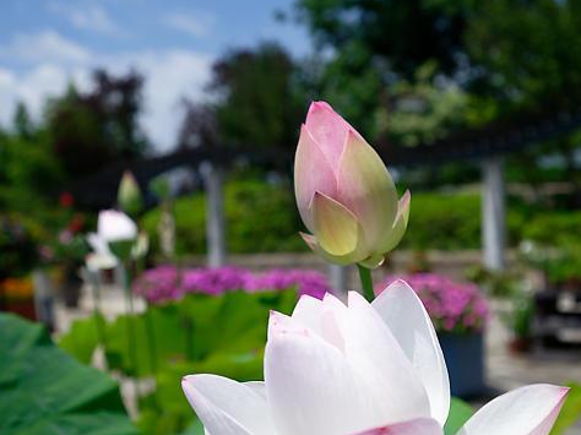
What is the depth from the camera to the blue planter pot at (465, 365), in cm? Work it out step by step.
Opposite edges: (461, 331), (465, 401)
Real size parallel to the image plane ≈ 37.3 cm
Size in pixels = sqrt((465 - 461)^2 + (401 - 331)^2) = 70 px
Focal length ≈ 730 px
Distance from the camera = focal length * real size / size in pixels = 730 * 37.3 / 70 = 389.0 cm
